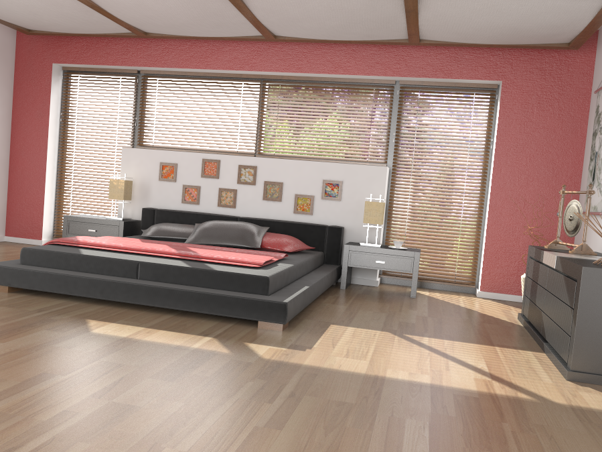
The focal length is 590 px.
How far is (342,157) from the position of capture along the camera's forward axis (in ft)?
20.7

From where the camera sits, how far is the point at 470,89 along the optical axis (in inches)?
237

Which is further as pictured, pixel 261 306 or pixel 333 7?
pixel 333 7

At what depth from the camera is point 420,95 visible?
6091 millimetres

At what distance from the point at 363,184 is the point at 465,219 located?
110cm

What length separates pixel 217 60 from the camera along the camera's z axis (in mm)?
6342

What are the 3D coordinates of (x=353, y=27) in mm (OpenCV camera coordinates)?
(455, -1711, 5142)

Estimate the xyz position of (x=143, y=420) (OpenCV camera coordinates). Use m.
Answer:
(-0.57, 0.70, 2.11)

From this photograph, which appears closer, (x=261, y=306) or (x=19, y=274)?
(x=261, y=306)

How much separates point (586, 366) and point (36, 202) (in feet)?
19.6

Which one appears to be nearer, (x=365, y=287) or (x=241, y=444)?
(x=241, y=444)

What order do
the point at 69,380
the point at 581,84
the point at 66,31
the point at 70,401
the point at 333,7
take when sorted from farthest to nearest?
the point at 66,31
the point at 581,84
the point at 333,7
the point at 69,380
the point at 70,401

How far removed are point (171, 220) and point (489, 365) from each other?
385 cm

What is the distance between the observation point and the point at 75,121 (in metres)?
6.93

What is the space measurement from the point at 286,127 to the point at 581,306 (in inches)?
156

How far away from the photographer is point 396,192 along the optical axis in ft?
20.5

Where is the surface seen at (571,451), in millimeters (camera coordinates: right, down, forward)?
(996, 830, 2206)

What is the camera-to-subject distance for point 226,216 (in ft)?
20.0

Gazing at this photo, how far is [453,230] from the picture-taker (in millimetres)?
6067

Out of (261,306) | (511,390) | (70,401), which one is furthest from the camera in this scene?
(261,306)

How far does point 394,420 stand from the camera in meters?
2.35

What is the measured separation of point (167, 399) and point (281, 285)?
188cm

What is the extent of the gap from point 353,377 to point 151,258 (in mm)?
1949
